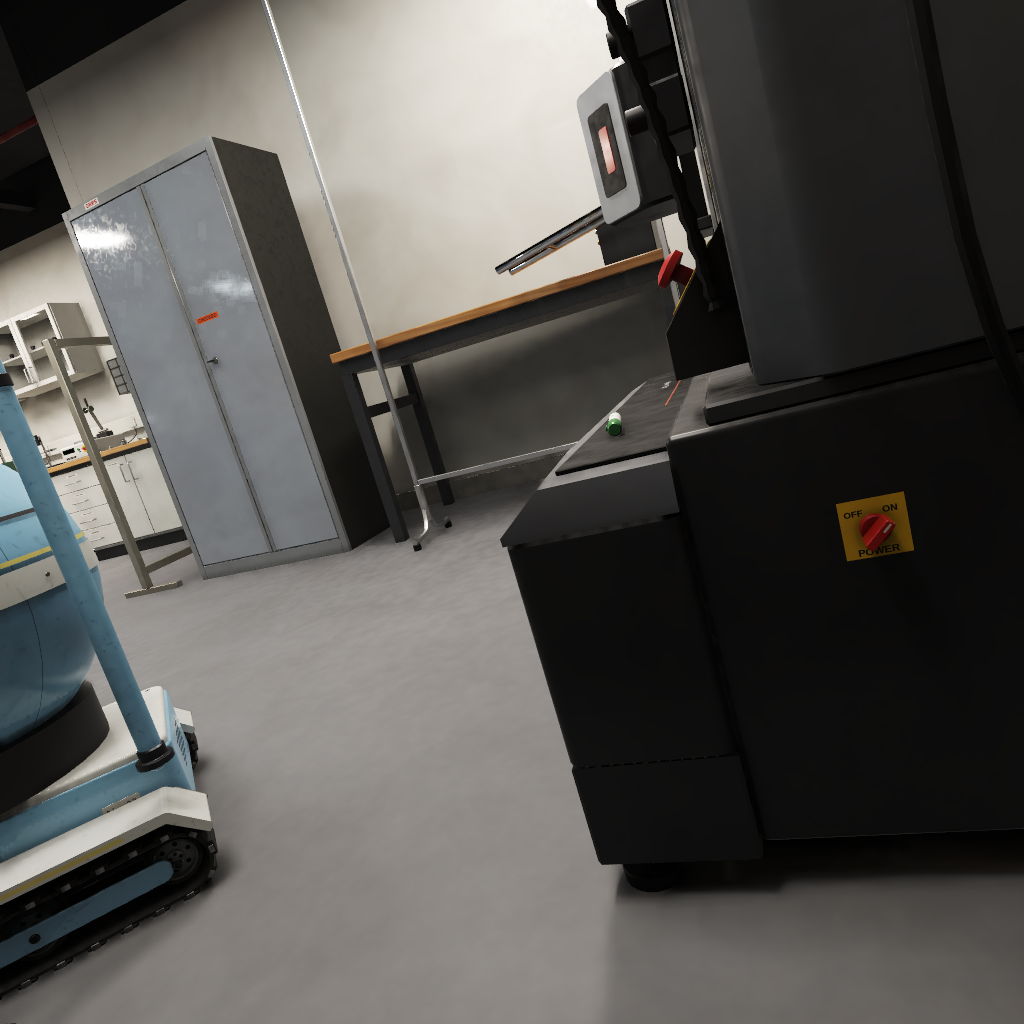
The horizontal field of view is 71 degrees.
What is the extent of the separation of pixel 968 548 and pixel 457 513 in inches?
115.37

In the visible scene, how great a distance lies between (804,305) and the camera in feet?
1.972

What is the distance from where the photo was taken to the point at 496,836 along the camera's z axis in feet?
3.202

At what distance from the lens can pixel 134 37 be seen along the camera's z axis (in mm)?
3728

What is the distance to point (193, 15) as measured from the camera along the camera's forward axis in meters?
3.610

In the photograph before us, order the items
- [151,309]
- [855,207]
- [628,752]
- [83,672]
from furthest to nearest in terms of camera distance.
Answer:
[151,309] > [83,672] > [628,752] > [855,207]

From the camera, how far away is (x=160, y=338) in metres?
3.328

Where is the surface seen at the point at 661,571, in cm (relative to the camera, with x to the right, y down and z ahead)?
(14.4, 5.7, 68.3)

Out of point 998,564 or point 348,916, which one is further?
point 348,916

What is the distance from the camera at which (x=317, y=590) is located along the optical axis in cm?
271.7

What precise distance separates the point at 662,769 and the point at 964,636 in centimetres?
31.1

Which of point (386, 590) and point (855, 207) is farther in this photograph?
point (386, 590)

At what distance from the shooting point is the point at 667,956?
0.715 metres

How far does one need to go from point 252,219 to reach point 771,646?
3.120 meters

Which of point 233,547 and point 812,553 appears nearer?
point 812,553

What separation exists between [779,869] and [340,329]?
358.1cm

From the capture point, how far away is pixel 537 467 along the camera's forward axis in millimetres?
3741

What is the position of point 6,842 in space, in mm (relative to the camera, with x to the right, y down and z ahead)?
(-713, 466, 1004)

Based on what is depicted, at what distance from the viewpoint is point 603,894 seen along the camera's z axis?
81.9cm

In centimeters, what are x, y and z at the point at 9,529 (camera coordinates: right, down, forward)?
(-70.5, 2.5, 99.8)

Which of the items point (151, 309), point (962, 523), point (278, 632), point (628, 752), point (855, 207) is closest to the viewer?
point (855, 207)

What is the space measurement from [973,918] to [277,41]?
320.1 cm

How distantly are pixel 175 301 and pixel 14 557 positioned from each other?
2.615m
